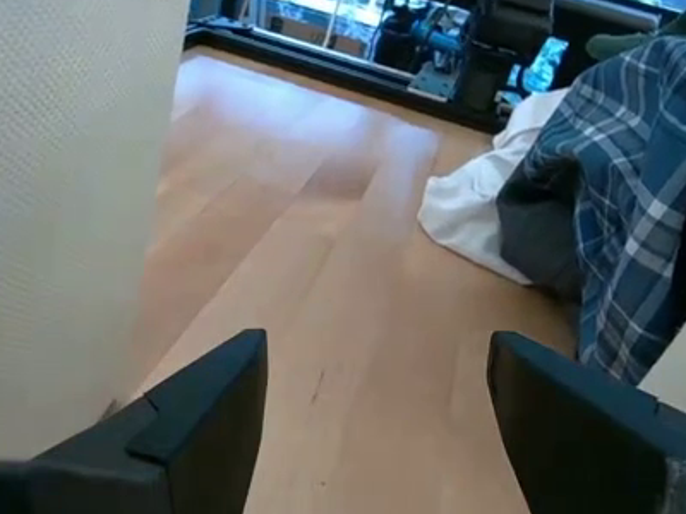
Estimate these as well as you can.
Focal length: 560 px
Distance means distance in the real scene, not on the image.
[request] The spot at [602, 21] is how far from the spot at [158, 28]? Tell me briefly.
[reply] That's roughly 945mm.
[request] The spot at [654, 345] is how far from the camera? Tell me briefly.
[reply] Estimated at 230mm.
[request] Which has the lower depth value, the spot at [35, 484] or the spot at [179, 201]? Tell me briefly.
[reply] The spot at [35, 484], it seems.
[request] Which of the spot at [633, 477] or the spot at [158, 28] is the shorter distance from the camera? Tell me briefly.
[reply] It looks like the spot at [633, 477] is nearer.
[request] Please determine whether the spot at [455, 280] is closer to the camera than the spot at [602, 21]. (Y/N)
[reply] Y.
